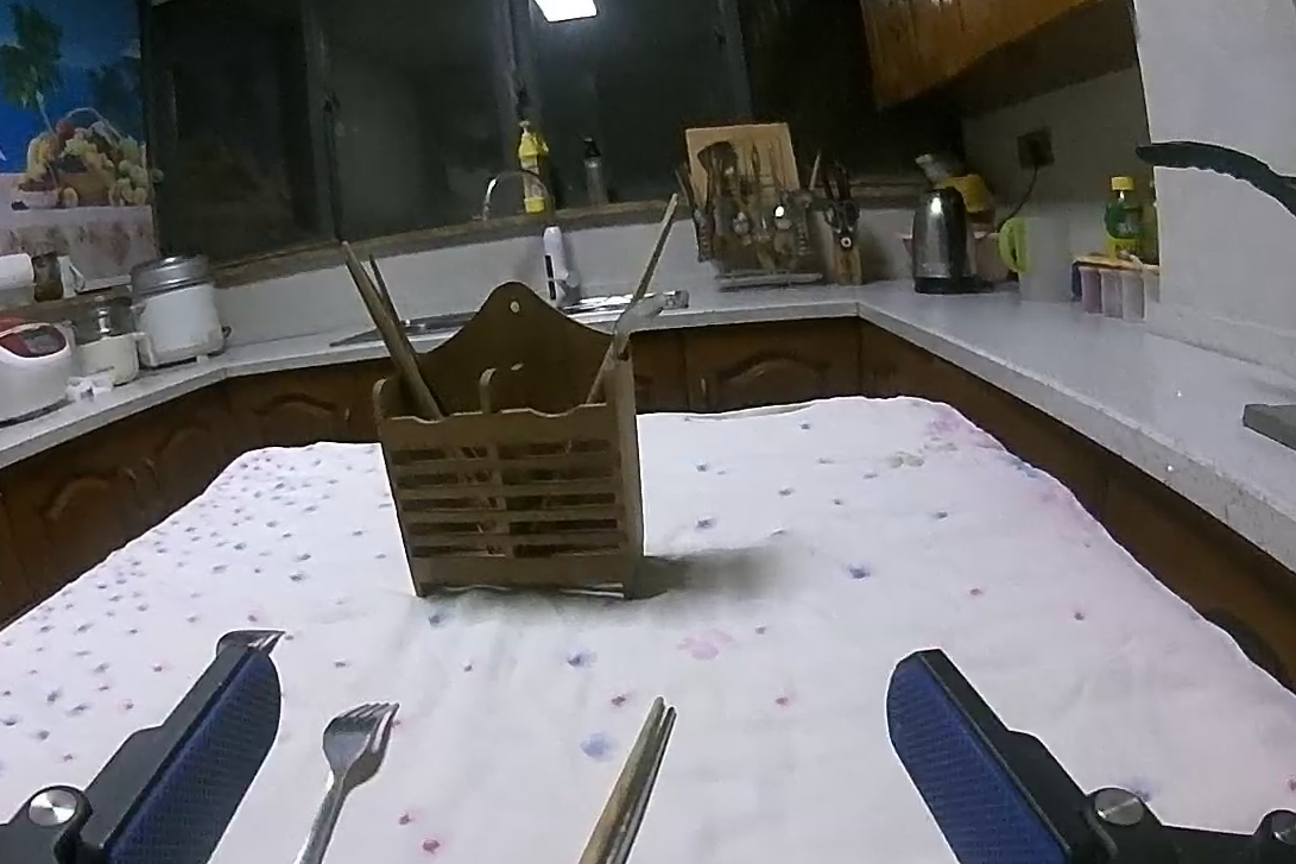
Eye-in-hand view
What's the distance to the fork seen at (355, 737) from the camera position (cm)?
31.6 centimeters
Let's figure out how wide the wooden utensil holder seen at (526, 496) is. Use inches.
6.2 inches
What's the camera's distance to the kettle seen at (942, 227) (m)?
1.449 meters
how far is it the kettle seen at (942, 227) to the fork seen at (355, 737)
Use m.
1.586 meters
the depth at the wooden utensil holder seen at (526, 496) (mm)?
438 millimeters
